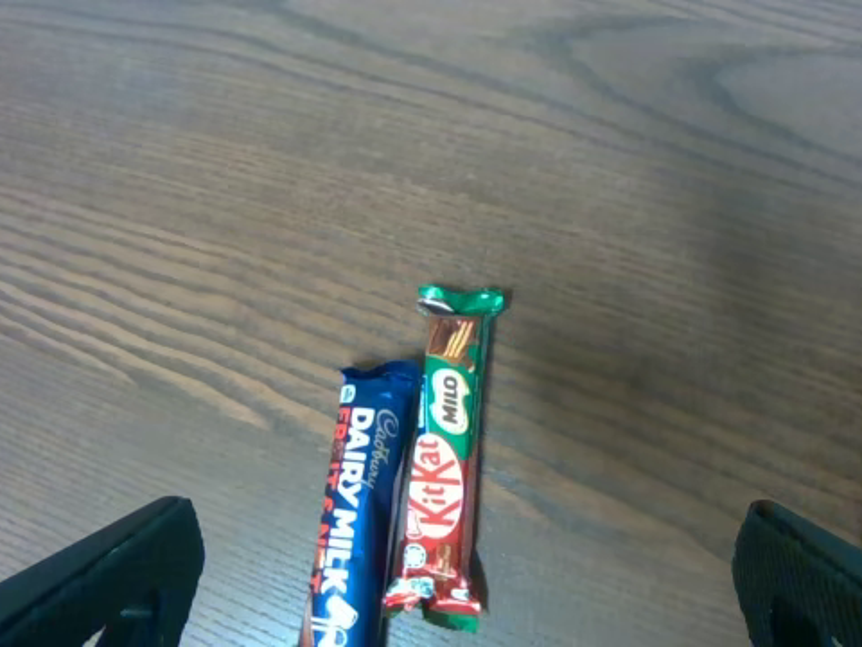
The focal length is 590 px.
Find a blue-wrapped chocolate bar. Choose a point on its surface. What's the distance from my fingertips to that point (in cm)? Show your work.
Where the fingertips would meet: pixel (456, 531), depth ≈ 9.5 cm
Blue-wrapped chocolate bar: pixel (379, 389), depth ≈ 25.2 cm
Ahead = object depth - fingertip depth = 25.2 - 9.5 = 15.7 cm
Right of the fingertips ≈ -3.4 cm
Down from the fingertips ≈ -0.6 cm
Distance = sqrt(ahead^2 + right^2 + down^2) = sqrt(15.7^2 + (-3.4)^2 + (-0.6)^2) = 16.1 cm
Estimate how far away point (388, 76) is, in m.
0.334
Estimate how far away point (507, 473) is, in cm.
25.5
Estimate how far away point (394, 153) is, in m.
0.316
